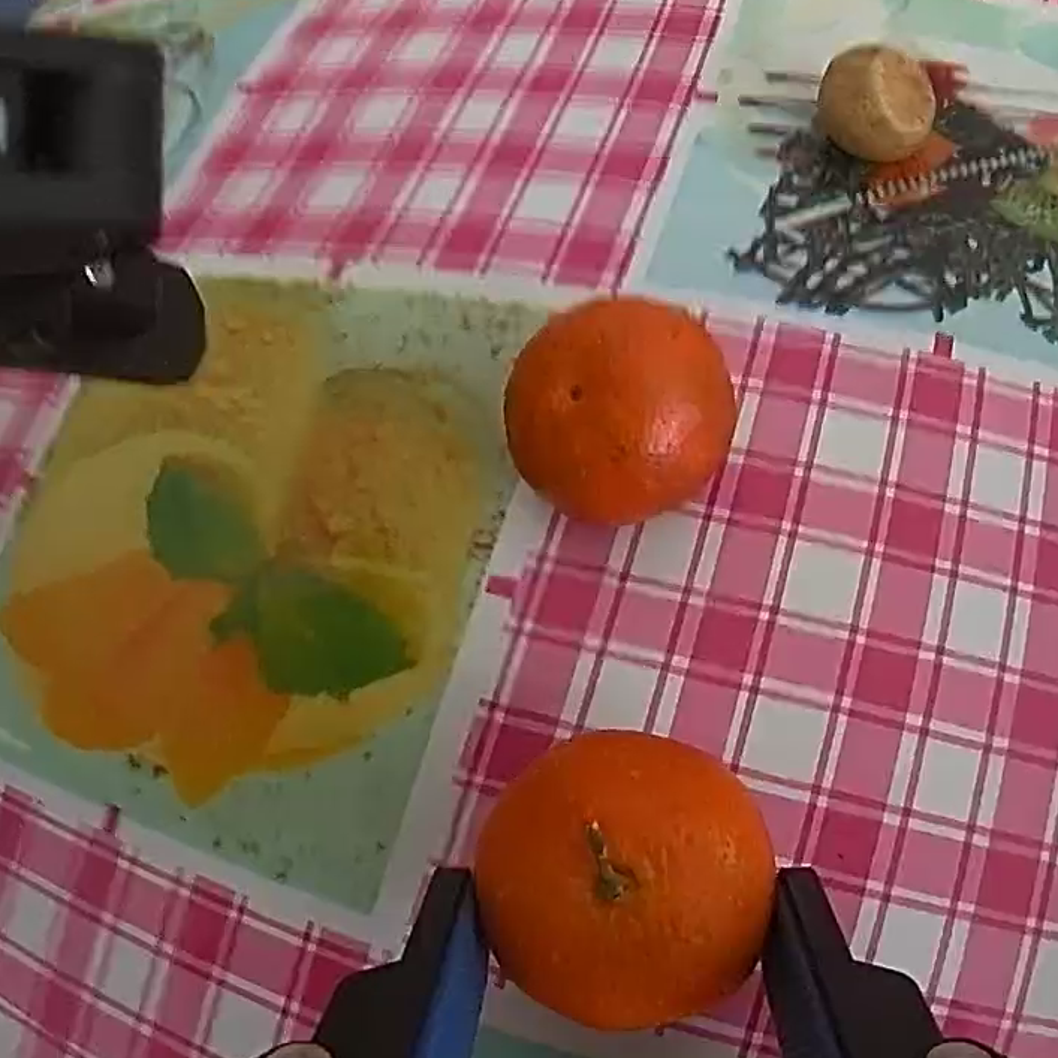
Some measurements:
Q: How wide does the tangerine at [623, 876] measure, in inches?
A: Best guess: 1.4 in.
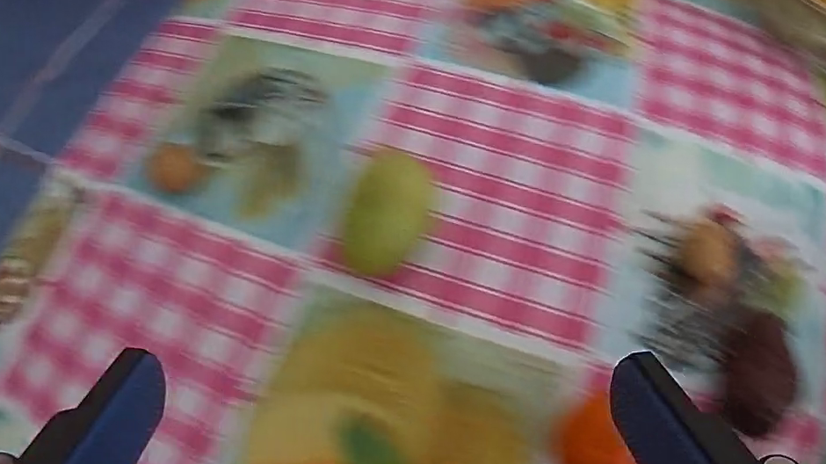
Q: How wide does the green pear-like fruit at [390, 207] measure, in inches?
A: Best guess: 1.3 in.
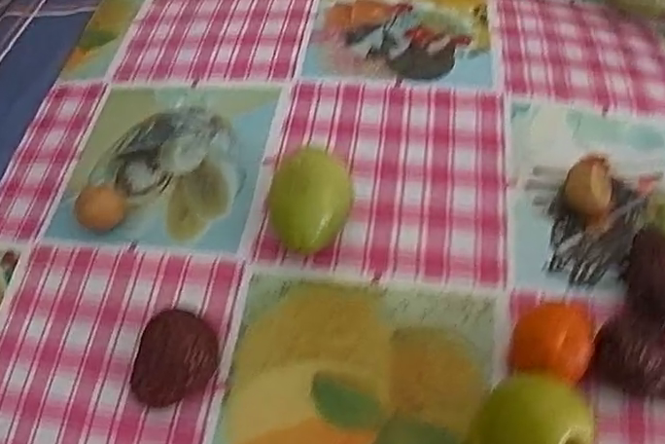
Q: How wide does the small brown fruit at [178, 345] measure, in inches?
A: Best guess: 1.3 in.
